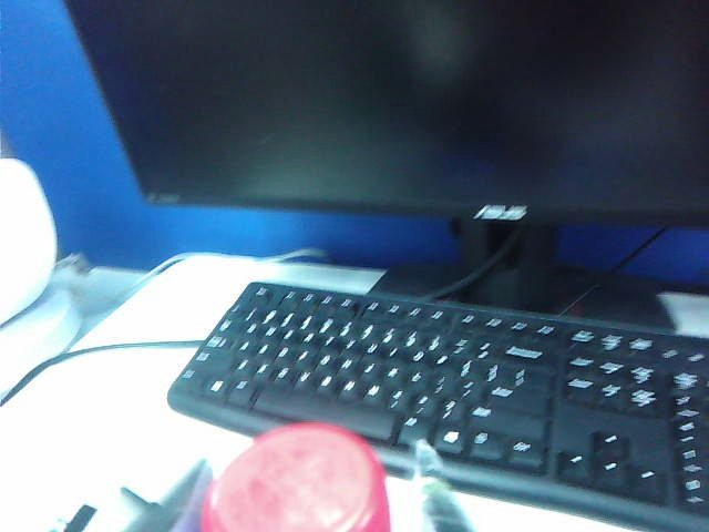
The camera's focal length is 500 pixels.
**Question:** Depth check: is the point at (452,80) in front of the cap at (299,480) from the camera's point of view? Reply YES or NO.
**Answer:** NO

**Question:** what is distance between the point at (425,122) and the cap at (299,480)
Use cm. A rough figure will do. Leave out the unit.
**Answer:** 27

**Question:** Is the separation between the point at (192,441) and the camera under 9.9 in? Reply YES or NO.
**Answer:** NO

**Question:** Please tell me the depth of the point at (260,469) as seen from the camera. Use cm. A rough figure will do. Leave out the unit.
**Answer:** 8

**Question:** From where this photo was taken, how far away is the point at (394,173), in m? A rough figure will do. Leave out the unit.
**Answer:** 0.35

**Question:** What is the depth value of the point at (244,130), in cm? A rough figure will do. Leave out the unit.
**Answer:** 37

